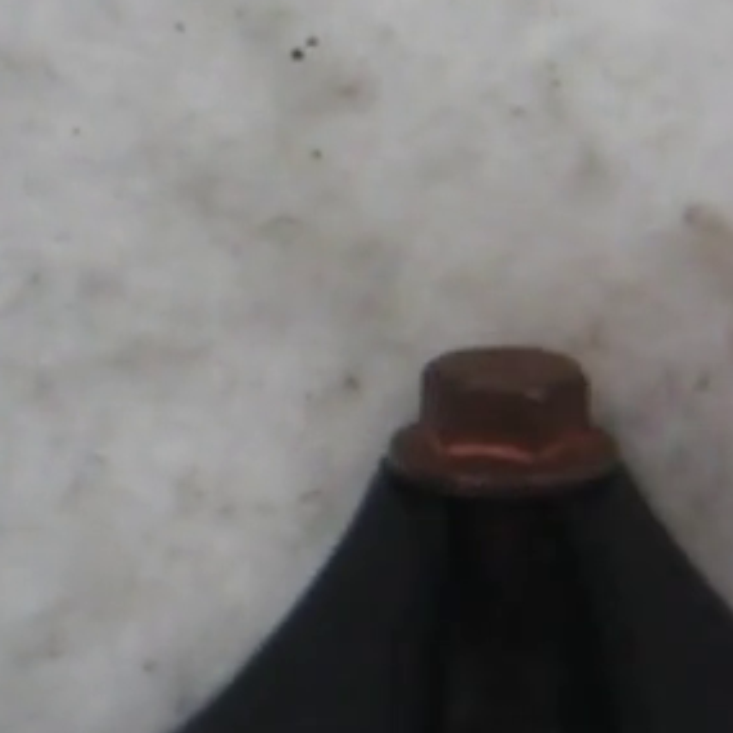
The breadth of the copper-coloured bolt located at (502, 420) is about 0.017 metres.
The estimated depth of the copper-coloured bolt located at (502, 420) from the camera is 0.109 metres.
